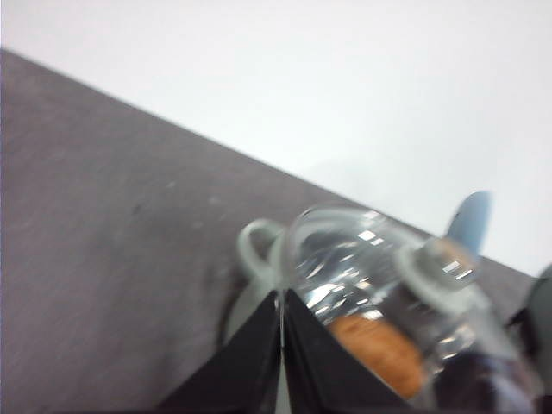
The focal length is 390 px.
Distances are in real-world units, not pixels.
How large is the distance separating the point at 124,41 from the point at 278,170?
0.34 meters

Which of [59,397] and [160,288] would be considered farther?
[160,288]

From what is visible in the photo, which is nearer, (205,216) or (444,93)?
(205,216)

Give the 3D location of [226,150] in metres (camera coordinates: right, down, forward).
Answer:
(-0.114, -0.105, 0.735)

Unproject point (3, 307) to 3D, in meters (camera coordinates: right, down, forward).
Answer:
(-0.222, 0.079, 0.307)

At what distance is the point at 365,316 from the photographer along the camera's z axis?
365 millimetres

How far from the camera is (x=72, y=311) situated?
334 millimetres

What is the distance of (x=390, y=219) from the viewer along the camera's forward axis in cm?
89.3

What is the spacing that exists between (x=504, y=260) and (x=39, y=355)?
1.03 m

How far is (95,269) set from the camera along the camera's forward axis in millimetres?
380

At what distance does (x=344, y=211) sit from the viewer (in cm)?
39.9

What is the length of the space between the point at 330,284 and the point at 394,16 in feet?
1.56

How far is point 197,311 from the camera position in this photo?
1.309 feet

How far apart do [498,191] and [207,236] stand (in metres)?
0.69

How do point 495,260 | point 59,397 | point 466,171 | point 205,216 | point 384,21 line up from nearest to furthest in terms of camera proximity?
point 59,397
point 205,216
point 384,21
point 466,171
point 495,260

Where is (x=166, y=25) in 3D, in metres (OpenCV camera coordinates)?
(-0.191, -0.287, 0.625)

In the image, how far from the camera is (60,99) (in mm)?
594

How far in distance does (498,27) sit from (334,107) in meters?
0.31

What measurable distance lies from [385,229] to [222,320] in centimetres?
19.8

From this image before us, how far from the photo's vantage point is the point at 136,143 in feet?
1.97

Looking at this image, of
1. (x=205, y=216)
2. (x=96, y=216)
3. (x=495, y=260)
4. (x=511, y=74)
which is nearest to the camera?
(x=96, y=216)

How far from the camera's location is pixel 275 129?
74.4 centimetres
